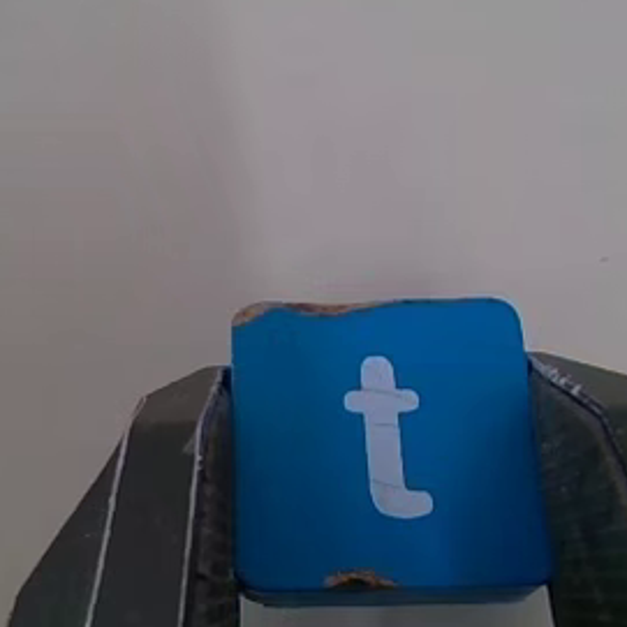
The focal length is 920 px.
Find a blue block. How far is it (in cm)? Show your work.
Location: (385, 443)
Edge pixels: (386, 303), (394, 600)
Size in pixels = sqrt((394 - 386)^2 + (600 - 303)^2) = 297 px
Physical size ≈ 3.1 cm
Distance from the camera = focal length * physical size / size in pixels = 920 * 3.1 / 297 = 9.6 cm
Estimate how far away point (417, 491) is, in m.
0.093
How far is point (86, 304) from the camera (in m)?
0.123
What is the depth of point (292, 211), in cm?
12.4
